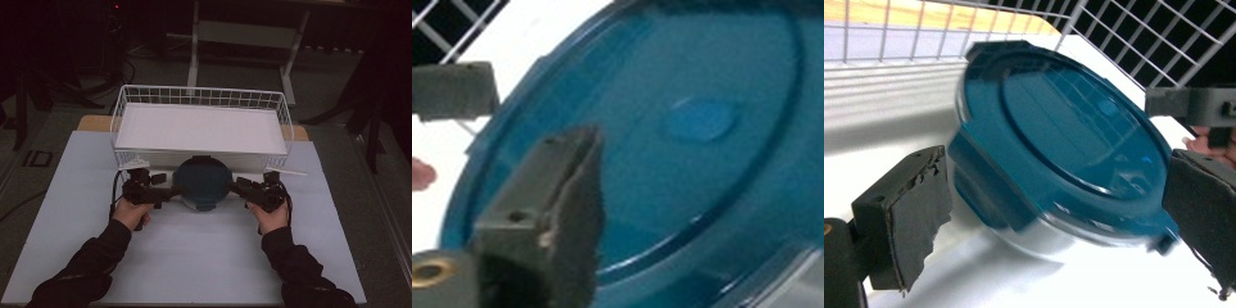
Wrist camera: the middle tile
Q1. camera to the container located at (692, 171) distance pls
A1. Roughly 14.0 centimeters.

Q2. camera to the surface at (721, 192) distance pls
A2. Roughly 13.0 centimeters.

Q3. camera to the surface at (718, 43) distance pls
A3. Roughly 16.8 centimeters.

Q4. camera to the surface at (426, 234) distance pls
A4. Roughly 38.5 centimeters.

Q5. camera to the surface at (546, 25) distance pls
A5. Roughly 48.4 centimeters.

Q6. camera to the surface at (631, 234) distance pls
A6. Roughly 13.8 centimeters.

